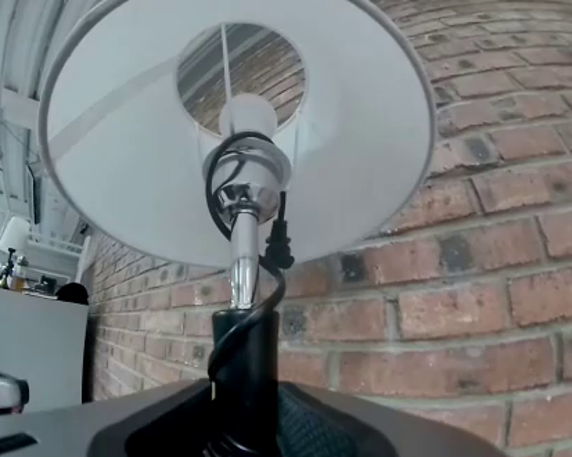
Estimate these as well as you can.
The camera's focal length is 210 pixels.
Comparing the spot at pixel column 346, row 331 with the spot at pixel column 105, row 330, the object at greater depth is the spot at pixel column 105, row 330.
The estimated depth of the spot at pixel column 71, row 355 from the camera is 48.0 centimetres.
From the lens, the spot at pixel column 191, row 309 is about 35.9 centimetres away.
